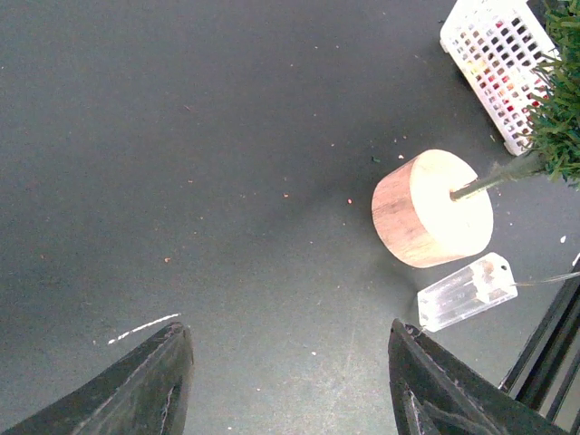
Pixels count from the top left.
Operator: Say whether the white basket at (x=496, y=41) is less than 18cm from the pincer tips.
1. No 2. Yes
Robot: 1
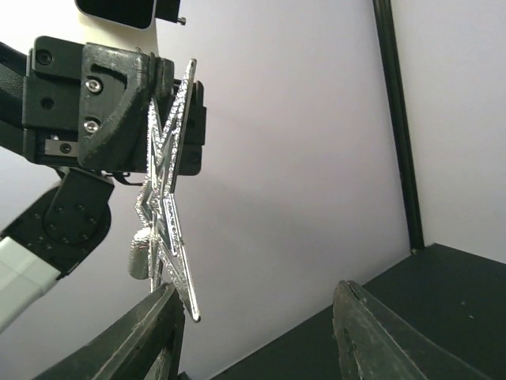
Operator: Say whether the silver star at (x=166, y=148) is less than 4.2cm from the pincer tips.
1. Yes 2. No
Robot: 2
